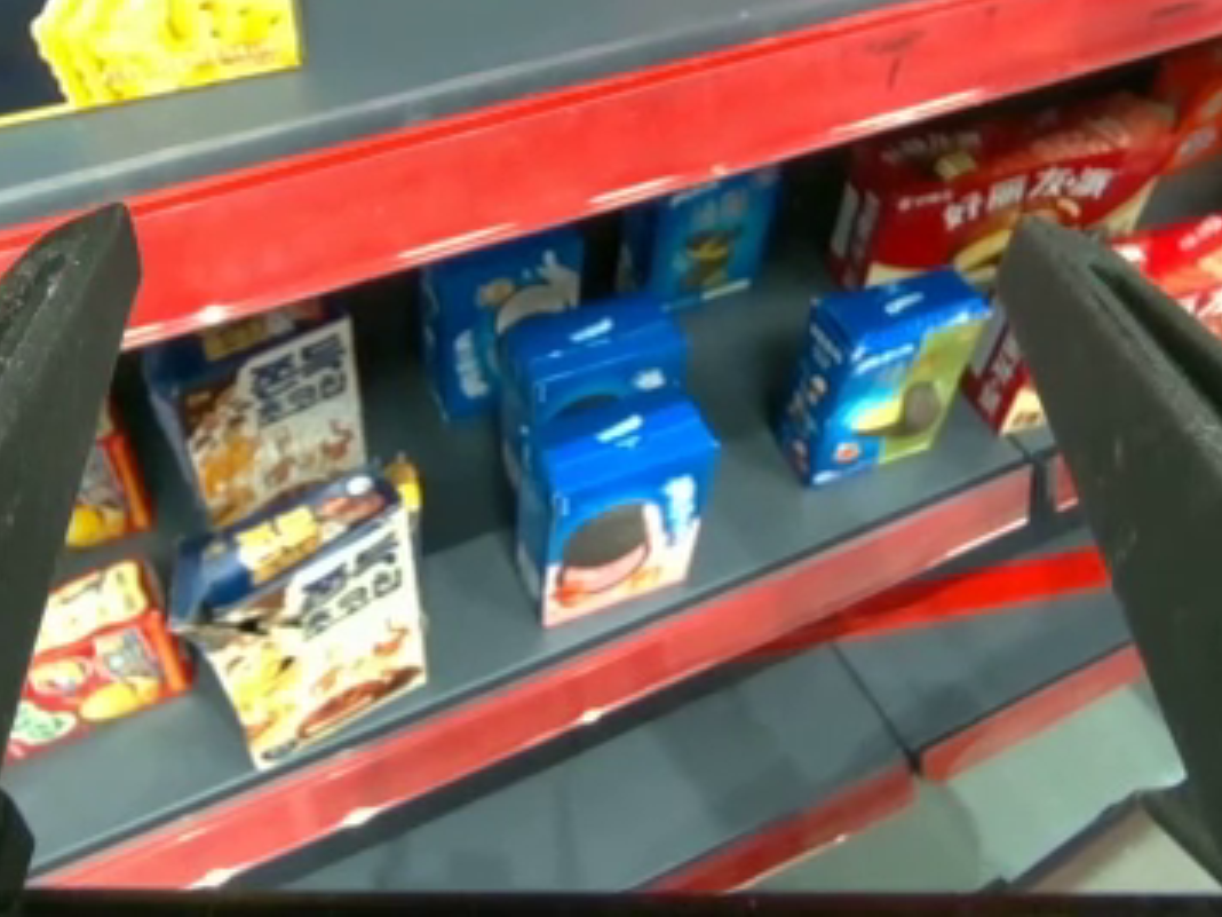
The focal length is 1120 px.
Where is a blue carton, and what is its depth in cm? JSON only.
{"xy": [698, 231], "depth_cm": 77.5}
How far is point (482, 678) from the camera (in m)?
0.643
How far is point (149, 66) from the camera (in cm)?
24.7
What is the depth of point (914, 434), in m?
0.750
